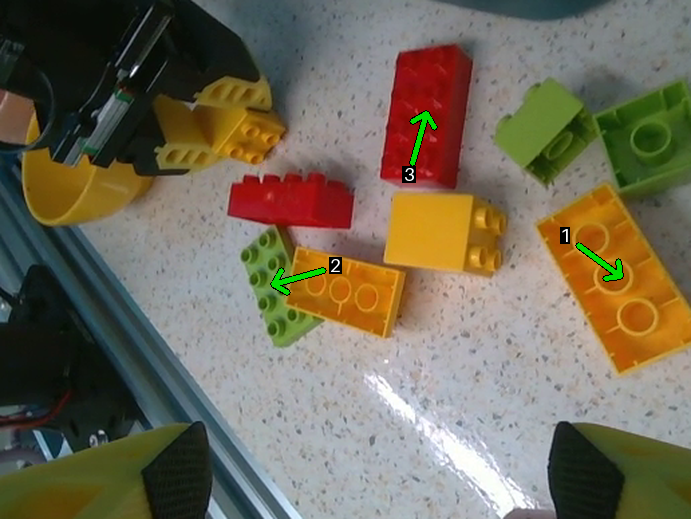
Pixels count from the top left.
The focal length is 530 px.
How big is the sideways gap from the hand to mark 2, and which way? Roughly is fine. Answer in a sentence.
Seen from the wrist camera, mark 2 is offset from the fingertips by 6 cm to the left.

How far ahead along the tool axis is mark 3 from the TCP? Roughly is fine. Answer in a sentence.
Only counting the approach direction, mark 3 is forward of the fingertip plane by 18 cm.

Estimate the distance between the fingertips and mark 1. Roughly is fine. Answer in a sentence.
Mark 1 sits 13 cm from the gripper's fingertips.

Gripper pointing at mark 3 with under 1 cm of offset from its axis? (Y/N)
N

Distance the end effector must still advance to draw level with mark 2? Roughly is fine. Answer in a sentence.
Counting only the direction the gripper points, mark 2 is ahead of the jaw tips by 19 cm.

